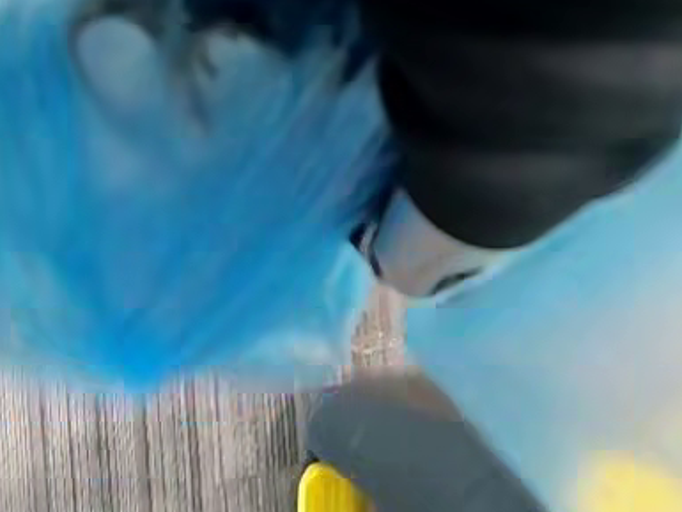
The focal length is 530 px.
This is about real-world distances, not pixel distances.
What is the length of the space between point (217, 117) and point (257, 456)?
62.4 centimetres

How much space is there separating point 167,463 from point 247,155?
0.589 m

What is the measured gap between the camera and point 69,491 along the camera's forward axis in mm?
545

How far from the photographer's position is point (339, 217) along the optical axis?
0.102 m

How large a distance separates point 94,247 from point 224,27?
0.160 feet

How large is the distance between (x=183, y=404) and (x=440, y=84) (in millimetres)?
606

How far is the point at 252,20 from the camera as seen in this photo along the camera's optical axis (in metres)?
0.081

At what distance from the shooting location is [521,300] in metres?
0.134

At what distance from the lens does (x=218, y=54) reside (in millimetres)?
84

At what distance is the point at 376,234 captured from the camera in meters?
0.102

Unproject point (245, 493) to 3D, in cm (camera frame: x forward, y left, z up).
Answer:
(64.0, 11.3, -28.1)

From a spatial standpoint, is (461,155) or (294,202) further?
(294,202)

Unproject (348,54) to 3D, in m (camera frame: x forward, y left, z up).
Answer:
(0.083, -0.001, 0.032)

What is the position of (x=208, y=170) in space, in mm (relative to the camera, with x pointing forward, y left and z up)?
(94, 24, 15)

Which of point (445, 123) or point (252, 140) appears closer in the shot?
point (445, 123)

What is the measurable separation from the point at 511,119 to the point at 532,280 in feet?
0.248

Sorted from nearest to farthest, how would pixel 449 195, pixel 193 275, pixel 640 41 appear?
pixel 640 41 < pixel 449 195 < pixel 193 275

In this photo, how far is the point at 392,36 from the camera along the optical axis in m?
0.062

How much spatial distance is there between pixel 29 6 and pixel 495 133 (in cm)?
7.5

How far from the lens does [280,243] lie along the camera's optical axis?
102 millimetres

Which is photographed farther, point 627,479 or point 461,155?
point 627,479

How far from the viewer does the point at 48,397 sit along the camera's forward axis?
53.6 cm

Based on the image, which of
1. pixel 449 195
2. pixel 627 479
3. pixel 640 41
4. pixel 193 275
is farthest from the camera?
pixel 627 479
